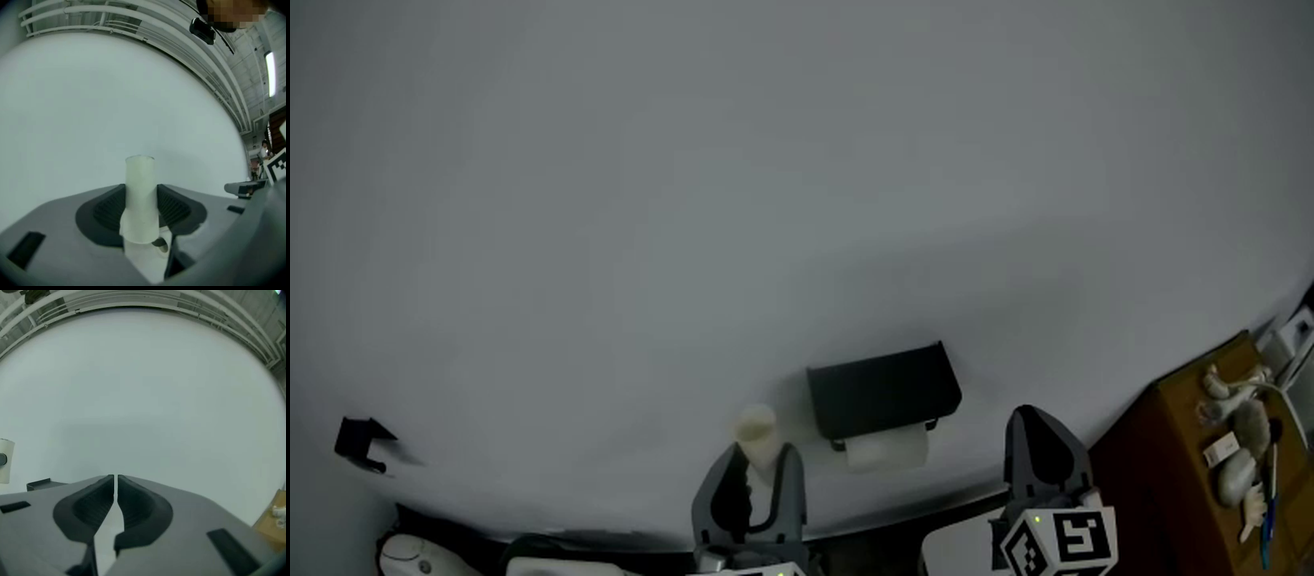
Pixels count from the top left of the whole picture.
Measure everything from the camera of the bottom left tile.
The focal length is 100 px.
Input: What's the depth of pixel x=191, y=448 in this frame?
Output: Somewhere near 286 millimetres.
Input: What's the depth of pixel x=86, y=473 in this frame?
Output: Somewhere near 216 millimetres.
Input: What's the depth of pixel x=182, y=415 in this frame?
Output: Somewhere near 305 millimetres.
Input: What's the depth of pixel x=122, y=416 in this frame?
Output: Somewhere near 267 millimetres.
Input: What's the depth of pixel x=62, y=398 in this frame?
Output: Somewhere near 243 millimetres.
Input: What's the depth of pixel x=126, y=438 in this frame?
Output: Somewhere near 255 millimetres.
